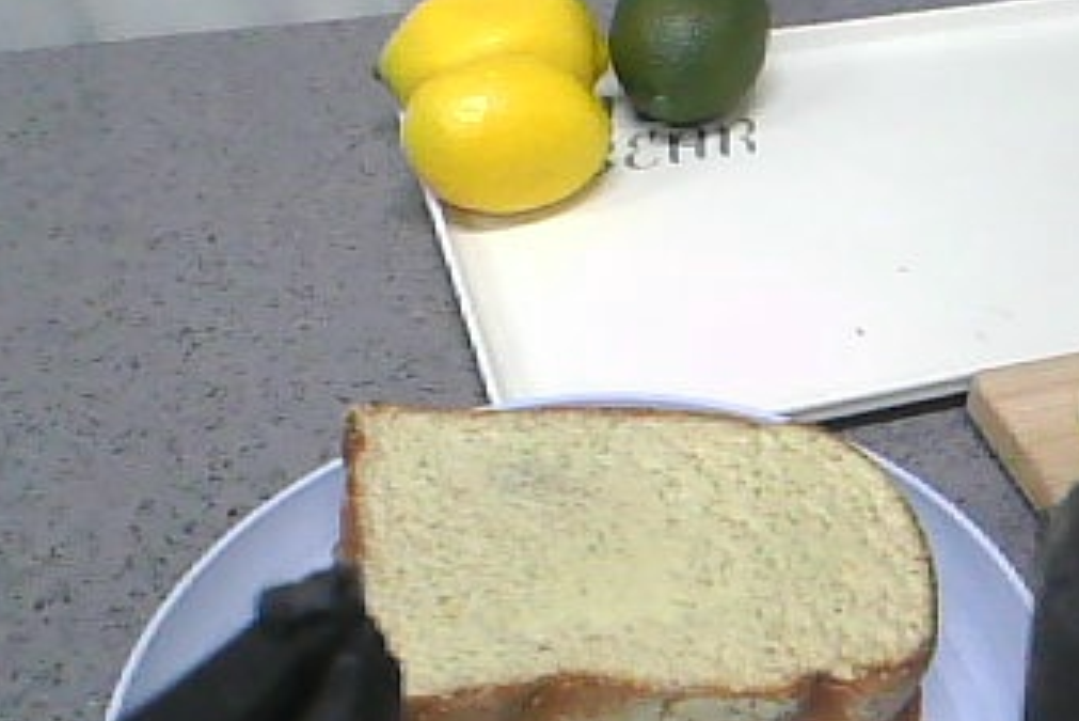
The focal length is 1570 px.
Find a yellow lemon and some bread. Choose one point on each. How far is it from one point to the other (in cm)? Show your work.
Yellow lemon: pixel (507, 132), depth ≈ 56.5 cm
Bread: pixel (606, 581), depth ≈ 35.9 cm
Gap across the image ≈ 13.9 cm
Depth gap = 56.5 - 35.9 = 20.6 cm
Distance = sqrt(gap across the image^2 + depth gap^2) = sqrt(13.9^2 + 20.6^2) = 24.9 cm
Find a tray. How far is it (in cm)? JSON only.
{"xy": [949, 193], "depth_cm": 61.8}
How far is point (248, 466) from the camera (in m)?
0.482
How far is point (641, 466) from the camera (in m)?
0.400
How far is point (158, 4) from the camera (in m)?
0.722
